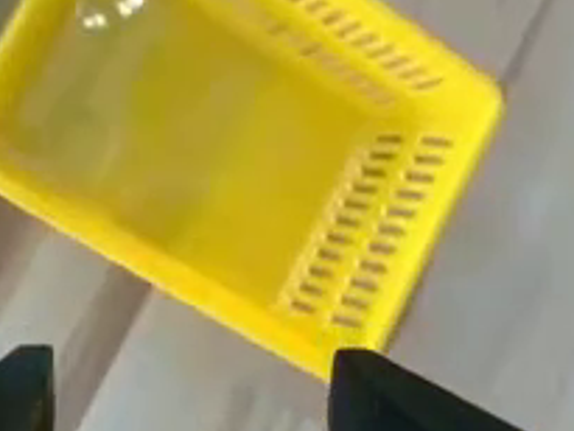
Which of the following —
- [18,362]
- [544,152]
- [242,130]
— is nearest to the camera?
[18,362]

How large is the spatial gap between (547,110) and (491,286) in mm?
76

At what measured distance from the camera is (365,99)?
35.3 cm

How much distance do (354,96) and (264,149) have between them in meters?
0.040

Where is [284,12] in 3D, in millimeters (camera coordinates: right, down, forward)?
(-2, -70, 320)

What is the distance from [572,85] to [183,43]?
0.169 metres

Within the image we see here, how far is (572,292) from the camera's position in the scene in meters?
0.405

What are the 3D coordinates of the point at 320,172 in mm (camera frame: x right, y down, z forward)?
(11, -17, 356)

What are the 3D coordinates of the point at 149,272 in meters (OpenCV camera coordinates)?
(-0.042, 0.018, 0.275)

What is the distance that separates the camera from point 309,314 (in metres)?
0.332

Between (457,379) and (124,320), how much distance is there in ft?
0.466

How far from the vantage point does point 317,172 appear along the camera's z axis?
0.356 metres

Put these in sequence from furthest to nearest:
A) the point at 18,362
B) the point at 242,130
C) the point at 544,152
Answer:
the point at 544,152, the point at 242,130, the point at 18,362

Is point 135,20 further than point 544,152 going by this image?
No

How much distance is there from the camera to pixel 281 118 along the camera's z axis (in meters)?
0.349

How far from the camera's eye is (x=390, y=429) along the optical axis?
9.0 cm

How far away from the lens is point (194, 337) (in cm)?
33.8

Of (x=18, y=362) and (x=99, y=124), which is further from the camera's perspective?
(x=99, y=124)

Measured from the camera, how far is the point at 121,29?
324 millimetres

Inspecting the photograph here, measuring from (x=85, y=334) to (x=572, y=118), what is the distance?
222mm

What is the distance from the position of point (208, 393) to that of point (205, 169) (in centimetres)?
8.4

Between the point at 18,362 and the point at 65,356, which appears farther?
the point at 65,356

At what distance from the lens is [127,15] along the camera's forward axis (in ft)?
1.065
